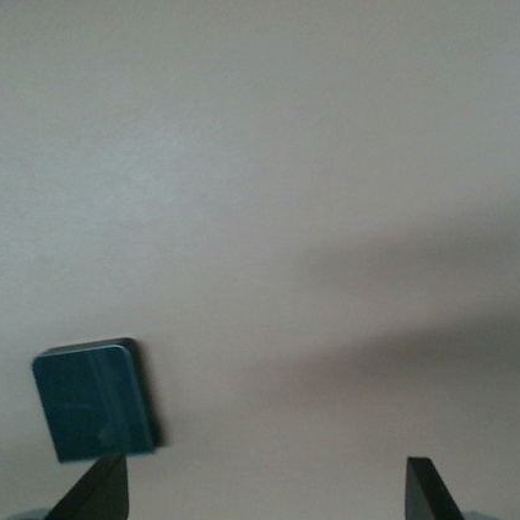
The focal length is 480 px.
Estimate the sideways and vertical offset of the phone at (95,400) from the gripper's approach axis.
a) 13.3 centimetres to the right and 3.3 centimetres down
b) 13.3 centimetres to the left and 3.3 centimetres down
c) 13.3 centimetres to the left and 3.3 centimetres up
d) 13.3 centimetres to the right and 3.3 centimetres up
b) 13.3 centimetres to the left and 3.3 centimetres down
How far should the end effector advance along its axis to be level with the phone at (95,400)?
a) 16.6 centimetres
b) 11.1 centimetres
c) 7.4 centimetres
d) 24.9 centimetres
a) 16.6 centimetres
